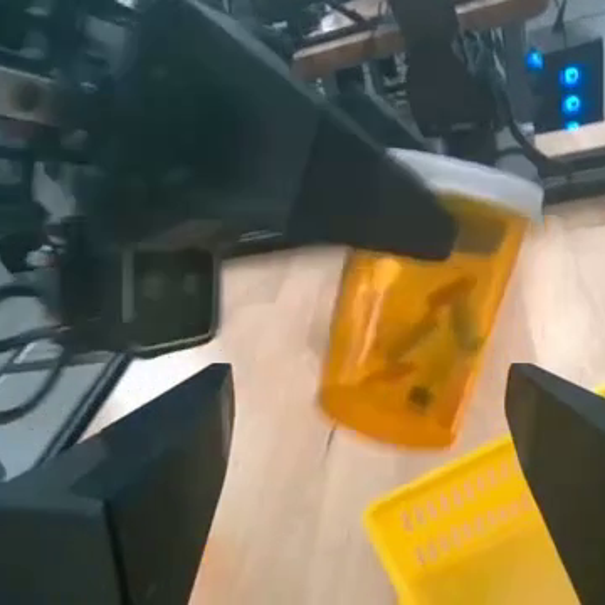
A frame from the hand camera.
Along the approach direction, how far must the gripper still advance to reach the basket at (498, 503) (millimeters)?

132 mm

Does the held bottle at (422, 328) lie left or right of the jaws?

right

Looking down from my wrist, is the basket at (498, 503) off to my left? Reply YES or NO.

NO

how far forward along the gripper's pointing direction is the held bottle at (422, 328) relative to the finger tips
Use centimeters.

2.3 cm

